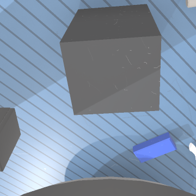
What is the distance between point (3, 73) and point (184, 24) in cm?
17.6

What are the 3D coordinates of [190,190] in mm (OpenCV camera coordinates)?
(124, 125, 326)

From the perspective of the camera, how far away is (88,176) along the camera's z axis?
322 millimetres

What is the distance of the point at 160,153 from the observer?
10.87 inches

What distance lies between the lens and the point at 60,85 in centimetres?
25.1

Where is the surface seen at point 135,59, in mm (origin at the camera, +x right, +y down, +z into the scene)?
(22, -23, 144)

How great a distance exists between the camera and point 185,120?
0.866 feet

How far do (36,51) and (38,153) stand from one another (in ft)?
0.436

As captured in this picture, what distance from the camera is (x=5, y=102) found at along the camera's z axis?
0.266 metres

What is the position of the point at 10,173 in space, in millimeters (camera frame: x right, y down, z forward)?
(-114, 99, 328)

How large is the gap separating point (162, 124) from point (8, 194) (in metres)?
0.237

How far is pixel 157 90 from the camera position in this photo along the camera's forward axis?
6.08 inches

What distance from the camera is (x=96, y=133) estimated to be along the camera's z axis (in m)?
0.282

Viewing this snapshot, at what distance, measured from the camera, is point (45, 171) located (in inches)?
12.65

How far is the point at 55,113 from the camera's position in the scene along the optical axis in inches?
10.64

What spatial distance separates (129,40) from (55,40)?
10.6 centimetres
